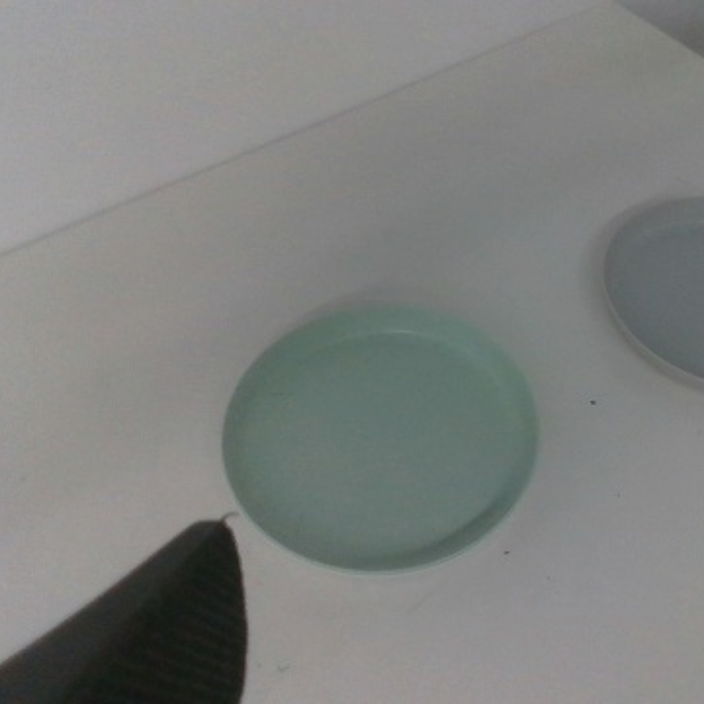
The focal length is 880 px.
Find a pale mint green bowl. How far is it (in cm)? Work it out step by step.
Location: (380, 431)
Endpoints: (223, 439), (536, 439)
Apparent size = 536 - 223 = 313 px
Real size ≈ 19.2 cm
Depth = focal length · real size / apparent size = 880 · 19.2 / 313 = 54.0 cm
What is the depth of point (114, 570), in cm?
49.3
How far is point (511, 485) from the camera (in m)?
0.532
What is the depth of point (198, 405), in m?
0.570
